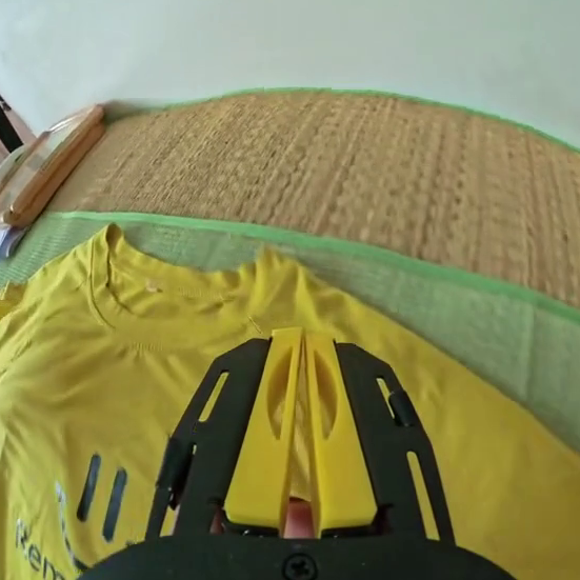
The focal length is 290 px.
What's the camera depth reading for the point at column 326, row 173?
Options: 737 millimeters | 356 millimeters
356 millimeters
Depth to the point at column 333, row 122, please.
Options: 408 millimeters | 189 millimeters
408 millimeters
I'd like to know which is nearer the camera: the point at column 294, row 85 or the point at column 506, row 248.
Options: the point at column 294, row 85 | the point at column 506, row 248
the point at column 506, row 248
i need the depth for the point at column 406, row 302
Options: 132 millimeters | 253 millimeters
253 millimeters
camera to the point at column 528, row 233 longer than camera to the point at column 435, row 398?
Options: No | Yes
Yes
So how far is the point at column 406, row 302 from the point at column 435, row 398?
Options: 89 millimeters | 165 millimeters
89 millimeters
